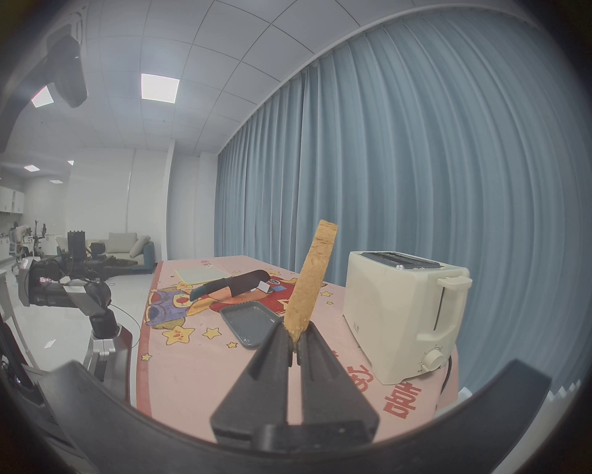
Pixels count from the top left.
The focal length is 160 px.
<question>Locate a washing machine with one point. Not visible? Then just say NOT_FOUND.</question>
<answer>NOT_FOUND</answer>
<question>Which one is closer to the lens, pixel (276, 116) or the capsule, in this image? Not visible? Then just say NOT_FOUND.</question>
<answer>NOT_FOUND</answer>
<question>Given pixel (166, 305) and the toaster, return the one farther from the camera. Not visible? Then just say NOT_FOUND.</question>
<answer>pixel (166, 305)</answer>
